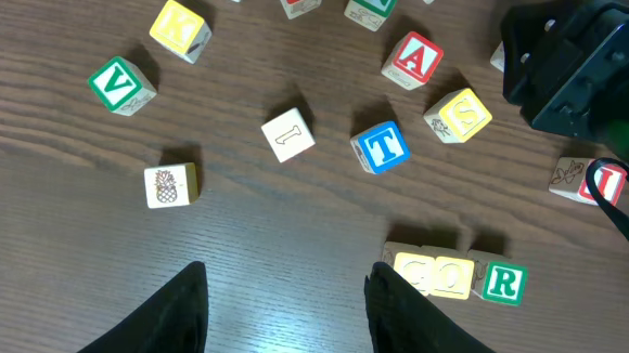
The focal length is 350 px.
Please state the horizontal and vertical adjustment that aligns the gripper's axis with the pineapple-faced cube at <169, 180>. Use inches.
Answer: Left by 3.2 in / down by 2.1 in.
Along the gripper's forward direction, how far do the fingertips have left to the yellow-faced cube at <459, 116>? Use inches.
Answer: 6.8 in.
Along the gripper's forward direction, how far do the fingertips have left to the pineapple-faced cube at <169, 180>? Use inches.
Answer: 6.0 in.
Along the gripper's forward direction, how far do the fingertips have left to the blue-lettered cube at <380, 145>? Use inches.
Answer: 6.5 in.
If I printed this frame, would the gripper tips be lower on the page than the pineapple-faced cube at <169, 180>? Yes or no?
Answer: Yes.
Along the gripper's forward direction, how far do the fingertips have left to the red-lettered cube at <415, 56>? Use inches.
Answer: 7.5 in.
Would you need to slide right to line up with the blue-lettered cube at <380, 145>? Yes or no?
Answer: Yes.
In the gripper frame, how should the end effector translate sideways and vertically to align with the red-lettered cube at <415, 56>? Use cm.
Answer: Right by 9.6 cm / up by 2.6 cm.
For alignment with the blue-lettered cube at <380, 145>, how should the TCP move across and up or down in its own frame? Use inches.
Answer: Right by 2.8 in / down by 1.3 in.
